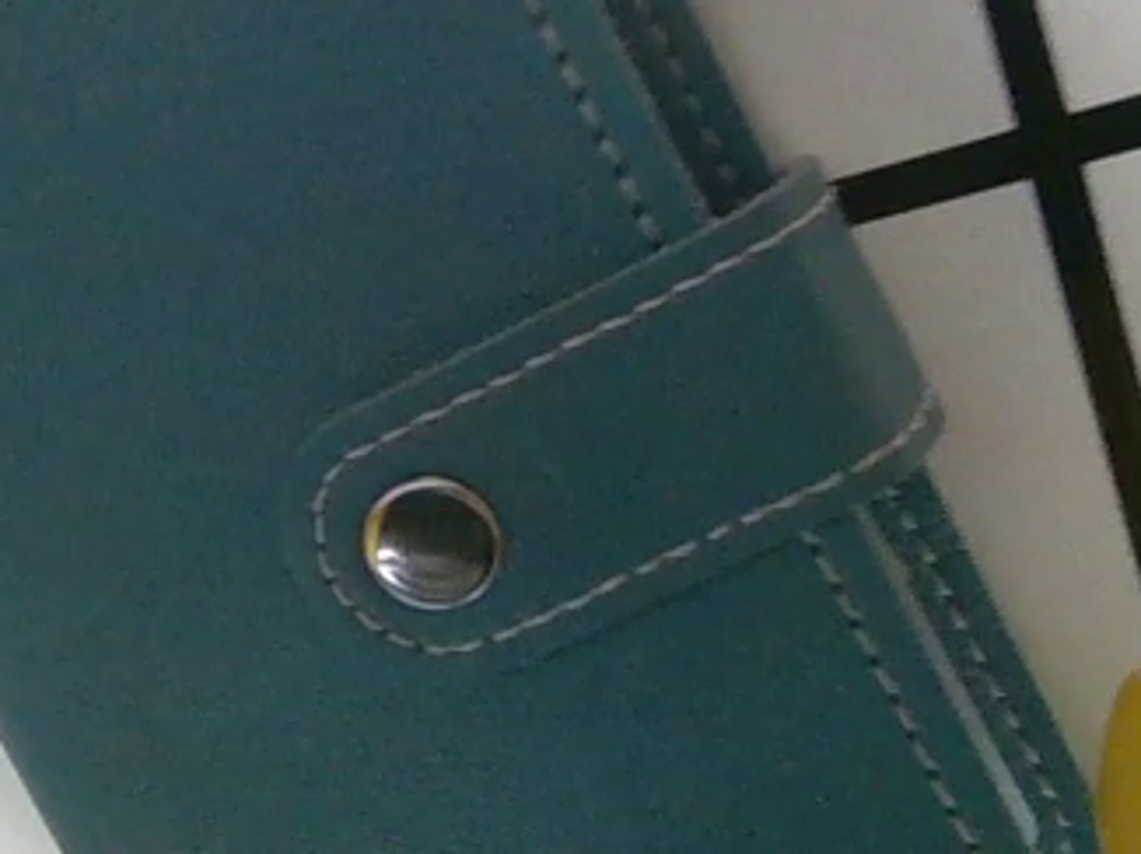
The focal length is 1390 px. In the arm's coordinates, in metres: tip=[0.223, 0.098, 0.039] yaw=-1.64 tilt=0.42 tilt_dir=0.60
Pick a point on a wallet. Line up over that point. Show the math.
Wallet: at (313, 446)
Spot straight below the gripper: (452, 681)
Gap right in the picture ≈ -0.009 m
Gap up in the picture ≈ 0.018 m
Picture right, in the arm's axes = (cos(yaw), sin(yaw)) = (cos(-1.64), sin(-1.64)) = (-0.069, -0.998)
Picture up, in the arm's axes = (-sin(yaw), cos(yaw)) = (0.998, -0.069)
Move = gap right * picture right + gap up * picture up = -0.009 * (-0.069, -0.998) + 0.018 * (0.998, -0.069) = (0.019, 0.008) m
New position = tip + move = (0.223, 0.098) + (0.019, 0.008) = (0.242, 0.106) m
Length of the move = sqrt(0.019^2 + 0.008^2) = 0.021 m
Lined up to begin with (within 0.02 m)? 0.021 >= 0.02, so no
